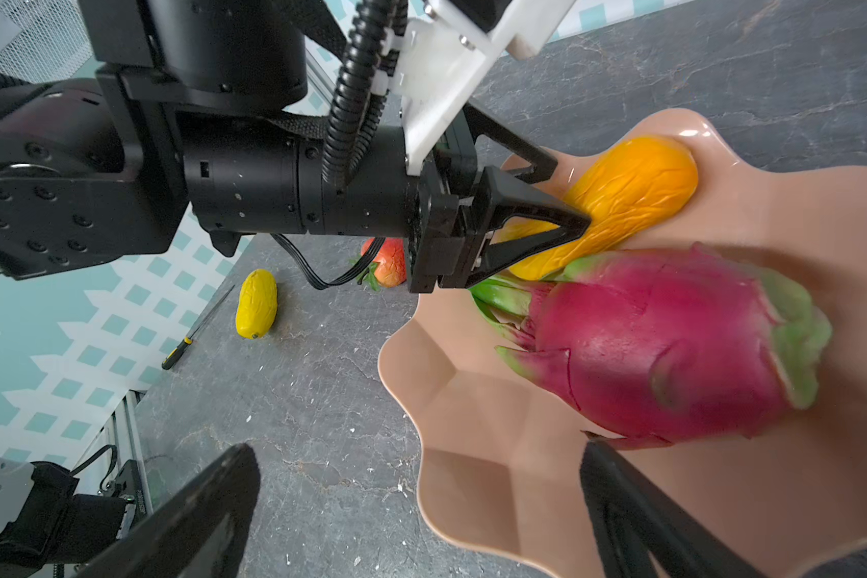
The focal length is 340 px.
Operator: How wide do my fingers need to spread to hold the yellow oblong fruit at (259, 291)? Tell me briefly.
Robot: 4.8 cm, roughly.
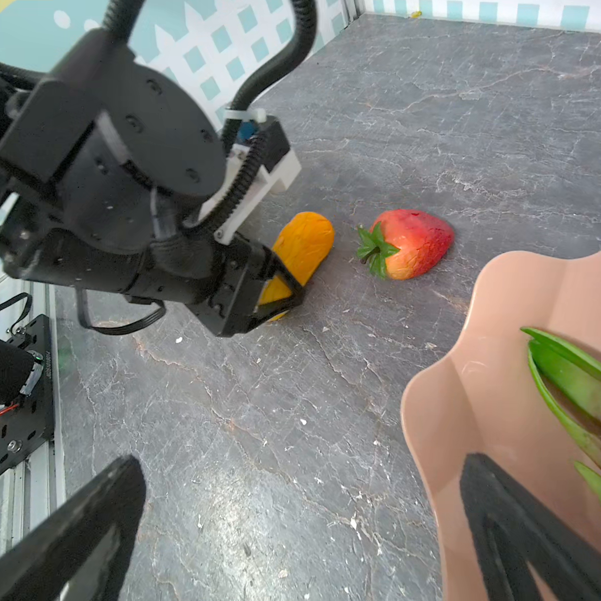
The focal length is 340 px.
Operator: How wide do my fingers need to spread to hold the strawberry at (408, 239)? Tell me briefly.
Robot: 7.3 cm, roughly.
